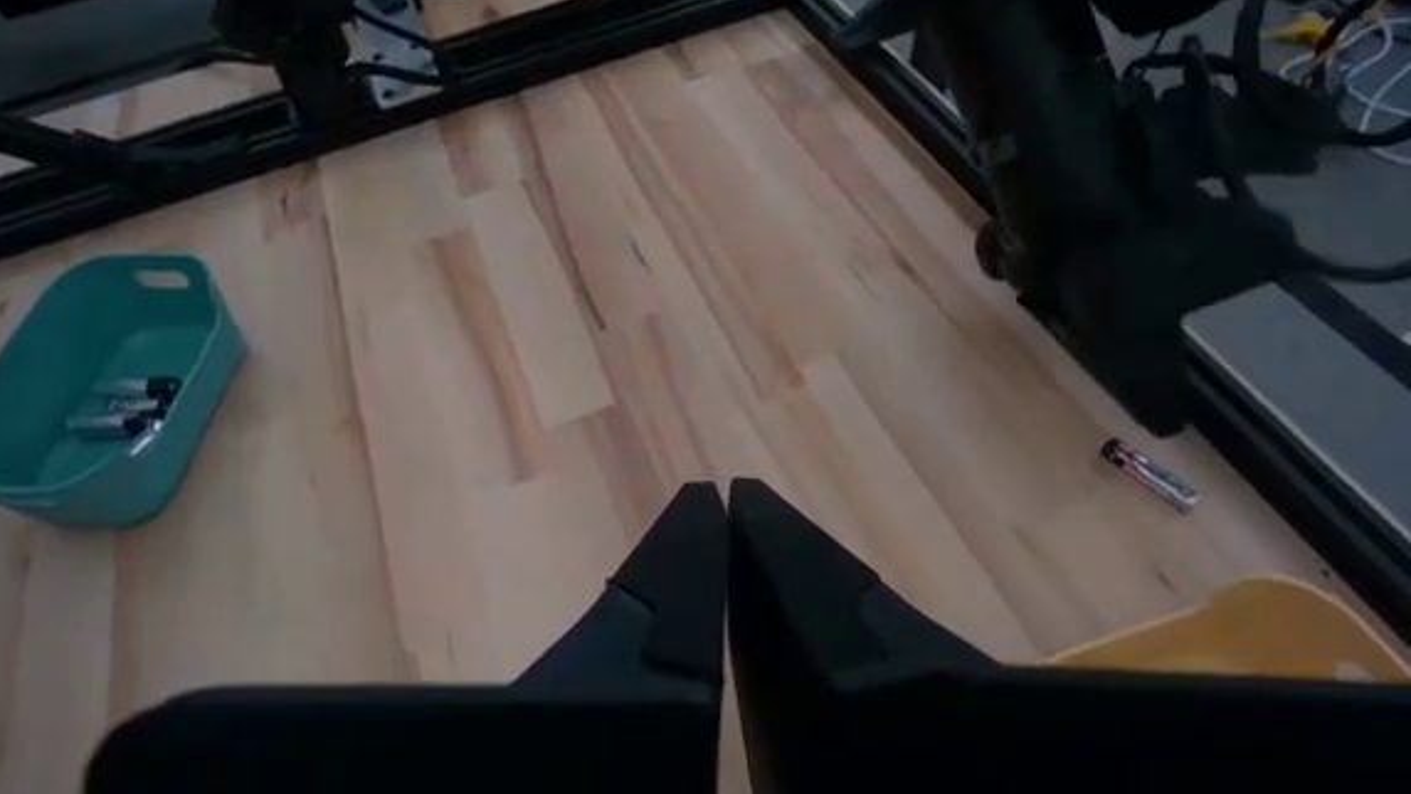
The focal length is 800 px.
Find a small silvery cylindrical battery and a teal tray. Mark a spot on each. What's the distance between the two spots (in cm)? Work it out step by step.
Small silvery cylindrical battery: pixel (1123, 457), depth ≈ 37.4 cm
Teal tray: pixel (131, 321), depth ≈ 49.1 cm
Offset across the image ≈ 54.4 cm
Depth offset = 49.1 − 37.4 = 11.7 cm
Total distance = √(offset across the image² + depth offset²) = √(54.4² + 11.7²) = 55.6 cm
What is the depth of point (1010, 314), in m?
0.433
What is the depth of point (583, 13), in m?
0.635
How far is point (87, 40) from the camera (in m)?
2.325
